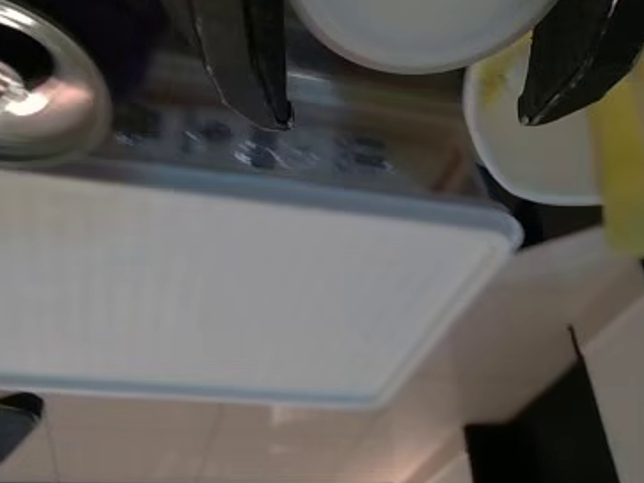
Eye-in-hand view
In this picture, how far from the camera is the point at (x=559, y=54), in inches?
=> 3.5 inches.
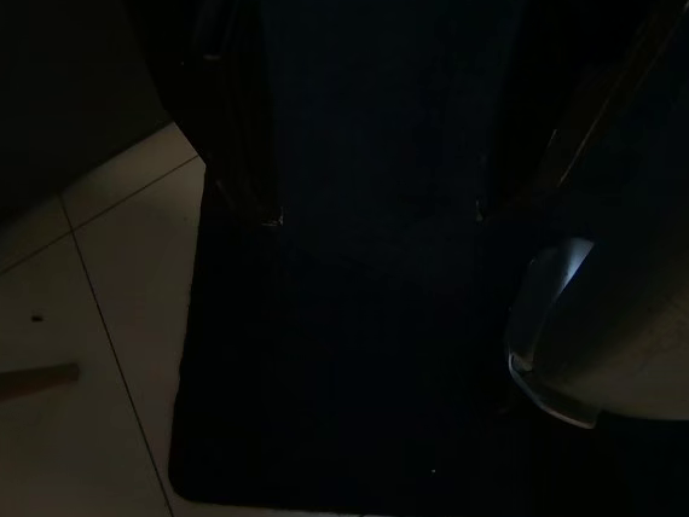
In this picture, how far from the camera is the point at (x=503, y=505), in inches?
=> 22.2 inches.
